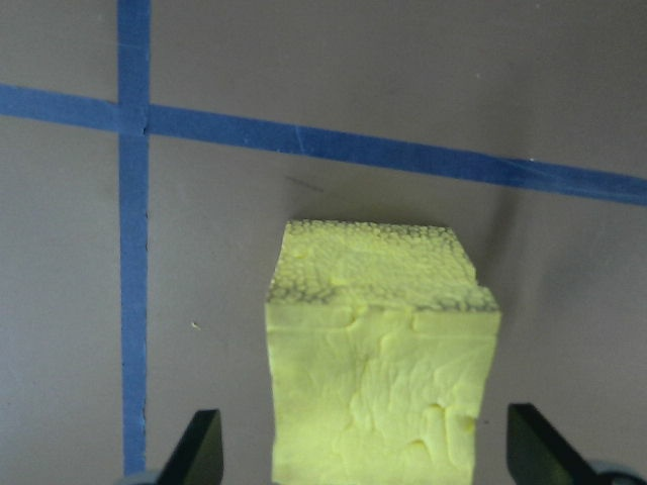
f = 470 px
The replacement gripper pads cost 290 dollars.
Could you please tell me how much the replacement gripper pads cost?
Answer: The replacement gripper pads cost 290 dollars.
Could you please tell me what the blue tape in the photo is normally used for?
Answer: Tape like this is normally used for marking lines or masking off areas.
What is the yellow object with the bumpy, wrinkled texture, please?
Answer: A yellow block
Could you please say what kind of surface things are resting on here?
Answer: A flat grey surface
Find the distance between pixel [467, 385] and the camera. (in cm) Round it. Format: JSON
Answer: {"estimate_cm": 12}
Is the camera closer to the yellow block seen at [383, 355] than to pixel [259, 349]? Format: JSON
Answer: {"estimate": true}
